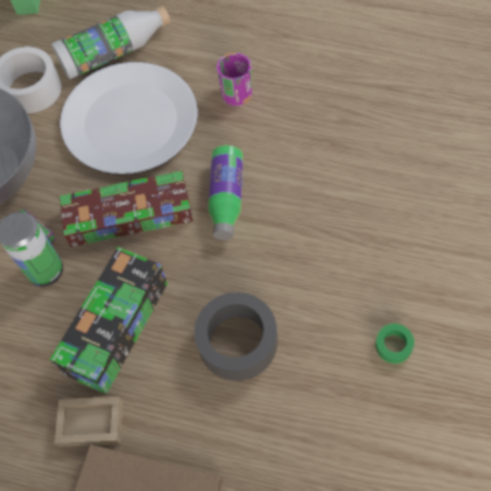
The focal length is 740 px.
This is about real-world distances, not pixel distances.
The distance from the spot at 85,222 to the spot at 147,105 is 25.1 centimetres.
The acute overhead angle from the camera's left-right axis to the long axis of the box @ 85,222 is 12 deg.
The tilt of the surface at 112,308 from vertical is 90 deg.
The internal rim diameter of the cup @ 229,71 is 4.9 centimetres.
